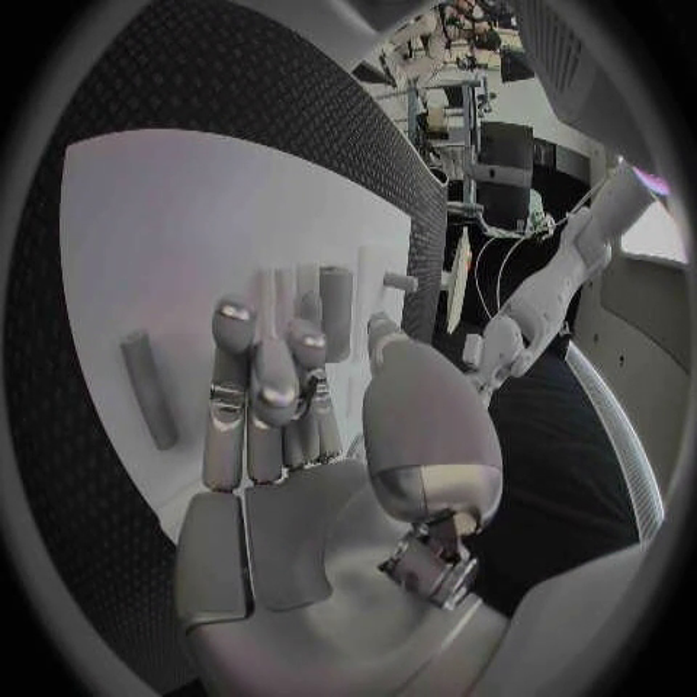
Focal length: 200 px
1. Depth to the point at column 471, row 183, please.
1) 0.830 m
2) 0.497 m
1)
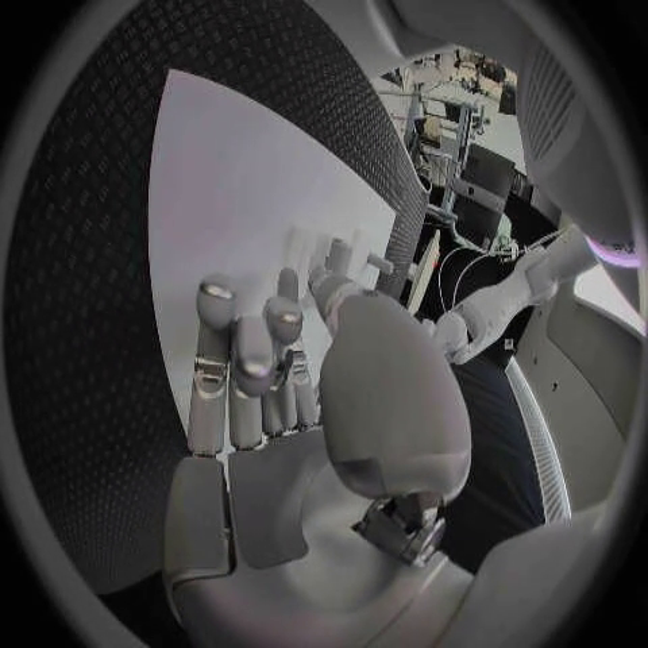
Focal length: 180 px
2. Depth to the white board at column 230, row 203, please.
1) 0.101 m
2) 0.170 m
1)
